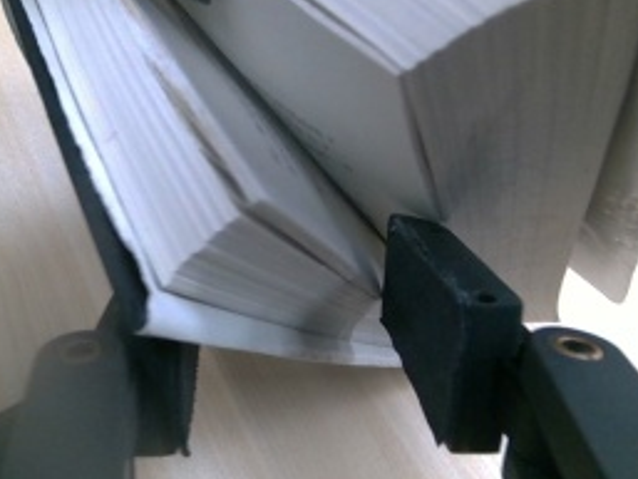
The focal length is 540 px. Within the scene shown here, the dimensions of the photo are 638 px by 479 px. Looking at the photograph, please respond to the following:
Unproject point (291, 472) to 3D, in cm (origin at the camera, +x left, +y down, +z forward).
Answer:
(0.9, 7.6, 17.8)

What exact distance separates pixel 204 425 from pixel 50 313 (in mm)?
61

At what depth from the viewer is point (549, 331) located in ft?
0.251

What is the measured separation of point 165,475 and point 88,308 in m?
0.058

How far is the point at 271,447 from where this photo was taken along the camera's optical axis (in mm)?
179

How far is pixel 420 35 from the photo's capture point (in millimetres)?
90

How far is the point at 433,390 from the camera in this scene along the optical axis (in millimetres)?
85

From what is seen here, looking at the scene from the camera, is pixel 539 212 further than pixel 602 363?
Yes

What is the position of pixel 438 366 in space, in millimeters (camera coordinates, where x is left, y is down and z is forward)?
(-17, 19, 82)

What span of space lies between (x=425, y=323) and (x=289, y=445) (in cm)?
11.5

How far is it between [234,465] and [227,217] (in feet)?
0.384

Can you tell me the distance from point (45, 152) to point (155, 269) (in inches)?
6.26

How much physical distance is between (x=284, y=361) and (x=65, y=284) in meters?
0.082

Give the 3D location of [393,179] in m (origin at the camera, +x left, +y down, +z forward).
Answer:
(-0.013, -0.011, 0.100)

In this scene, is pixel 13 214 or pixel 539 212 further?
pixel 13 214

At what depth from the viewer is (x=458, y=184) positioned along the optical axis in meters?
0.100

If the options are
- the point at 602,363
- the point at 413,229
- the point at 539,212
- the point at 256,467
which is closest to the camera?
the point at 602,363

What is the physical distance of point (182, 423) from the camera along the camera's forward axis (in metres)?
0.074

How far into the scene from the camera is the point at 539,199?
0.129 metres

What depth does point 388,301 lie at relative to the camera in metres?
0.101

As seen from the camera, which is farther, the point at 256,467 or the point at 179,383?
the point at 256,467

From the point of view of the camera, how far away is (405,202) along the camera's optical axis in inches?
4.13

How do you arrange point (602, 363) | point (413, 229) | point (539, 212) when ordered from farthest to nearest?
point (539, 212), point (413, 229), point (602, 363)
